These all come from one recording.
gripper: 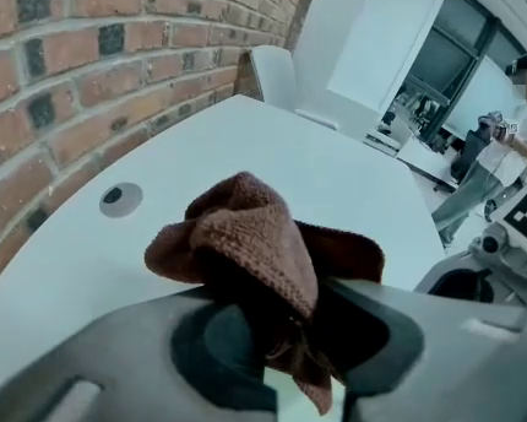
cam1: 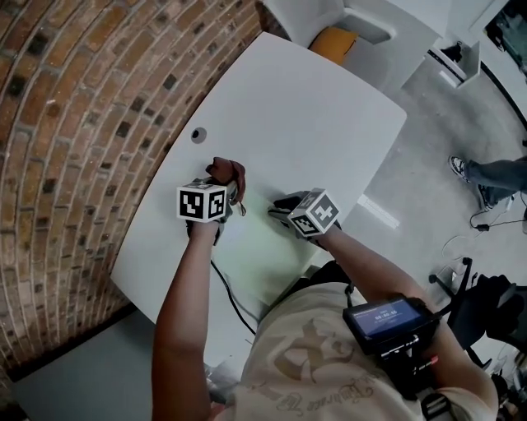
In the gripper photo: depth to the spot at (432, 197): 6.0 feet
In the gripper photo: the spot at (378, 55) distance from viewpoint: 4.3 feet
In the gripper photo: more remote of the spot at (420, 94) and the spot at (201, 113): the spot at (420, 94)
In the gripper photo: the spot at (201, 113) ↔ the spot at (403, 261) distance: 1.7 feet
